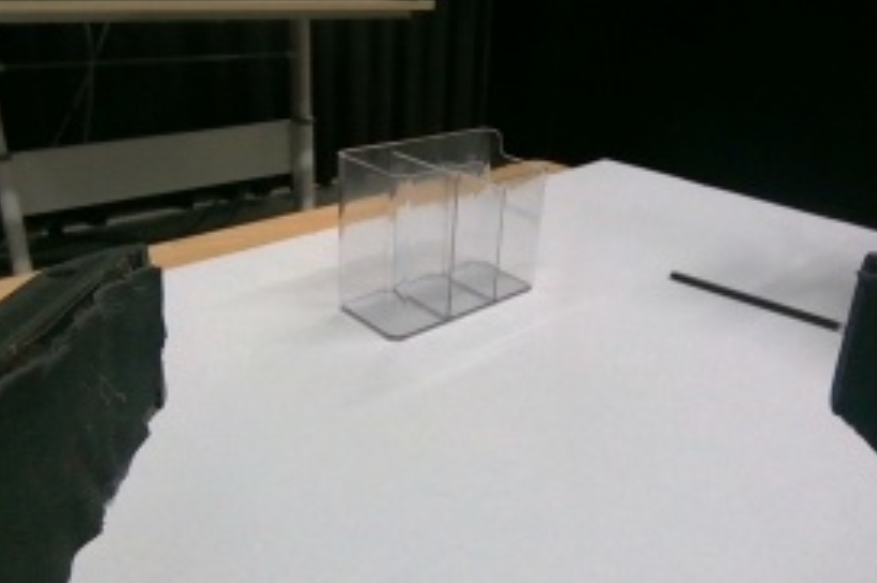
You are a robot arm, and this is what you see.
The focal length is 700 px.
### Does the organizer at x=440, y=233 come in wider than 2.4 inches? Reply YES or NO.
YES

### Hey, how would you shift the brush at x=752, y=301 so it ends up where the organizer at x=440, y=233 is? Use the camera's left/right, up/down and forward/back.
Left by 8.6 inches, up by 1.8 inches, back by 3.0 inches

